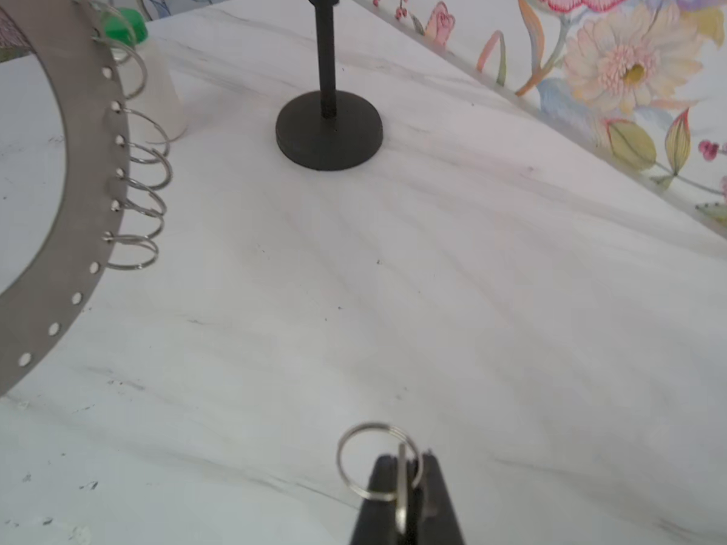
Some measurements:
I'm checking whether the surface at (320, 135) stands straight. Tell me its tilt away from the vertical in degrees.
83
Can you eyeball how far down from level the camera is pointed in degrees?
55
